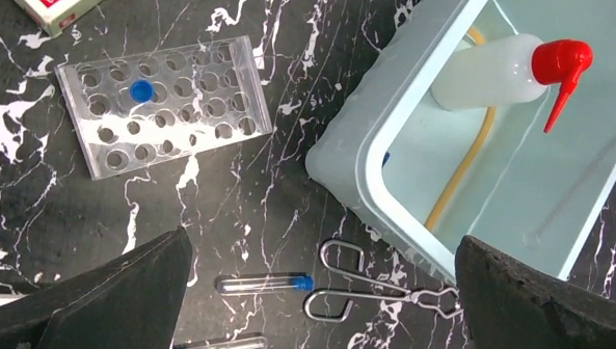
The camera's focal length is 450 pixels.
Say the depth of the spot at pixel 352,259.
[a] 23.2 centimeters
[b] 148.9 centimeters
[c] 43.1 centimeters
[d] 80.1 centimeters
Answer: [c]
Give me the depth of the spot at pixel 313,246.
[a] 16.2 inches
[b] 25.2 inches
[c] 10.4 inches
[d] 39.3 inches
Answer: [a]
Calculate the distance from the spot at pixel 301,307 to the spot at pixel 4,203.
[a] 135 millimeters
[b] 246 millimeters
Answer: [b]
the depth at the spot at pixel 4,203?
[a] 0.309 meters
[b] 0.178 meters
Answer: [a]
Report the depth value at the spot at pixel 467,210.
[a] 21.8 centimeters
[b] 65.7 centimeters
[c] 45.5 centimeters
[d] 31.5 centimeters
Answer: [c]
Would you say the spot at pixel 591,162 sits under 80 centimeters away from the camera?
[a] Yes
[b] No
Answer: [a]
